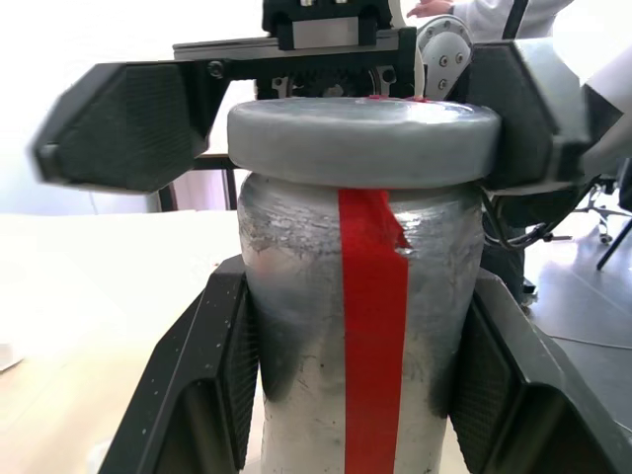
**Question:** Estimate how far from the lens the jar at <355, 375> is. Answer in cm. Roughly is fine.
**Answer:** About 7 cm

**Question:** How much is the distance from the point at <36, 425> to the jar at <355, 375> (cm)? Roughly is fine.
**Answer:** About 29 cm

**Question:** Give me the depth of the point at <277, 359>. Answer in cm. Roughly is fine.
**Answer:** About 7 cm

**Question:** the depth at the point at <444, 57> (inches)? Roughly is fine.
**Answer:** About 8 in

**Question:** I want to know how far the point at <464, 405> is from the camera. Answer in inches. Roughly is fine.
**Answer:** About 3 in

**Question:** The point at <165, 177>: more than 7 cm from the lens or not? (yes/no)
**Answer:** Yes

